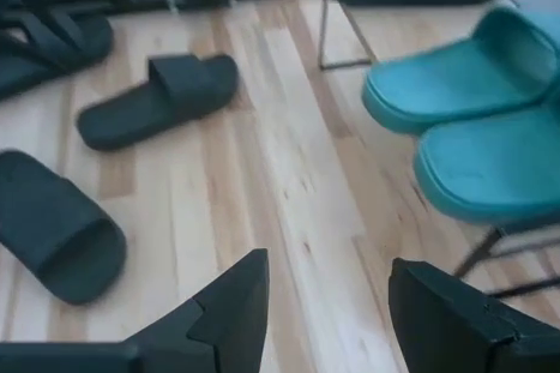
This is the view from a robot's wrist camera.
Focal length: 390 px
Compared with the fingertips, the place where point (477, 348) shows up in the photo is lower.
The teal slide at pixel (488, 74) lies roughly 320 millimetres from the fingertips.
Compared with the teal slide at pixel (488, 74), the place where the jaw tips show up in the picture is lower.
